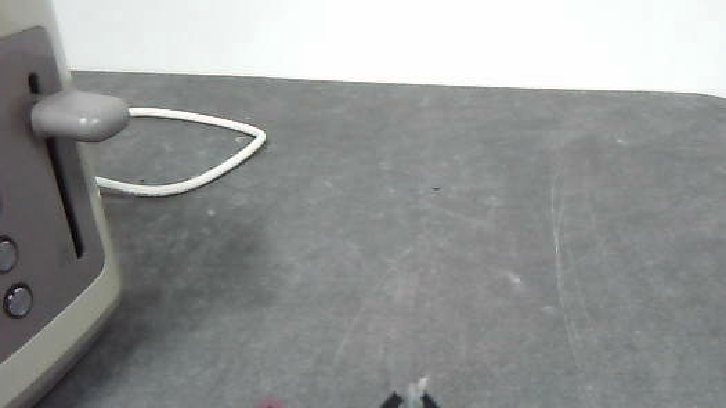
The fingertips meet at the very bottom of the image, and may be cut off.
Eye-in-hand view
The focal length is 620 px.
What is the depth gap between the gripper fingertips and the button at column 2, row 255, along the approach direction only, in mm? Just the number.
102
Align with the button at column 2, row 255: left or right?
left
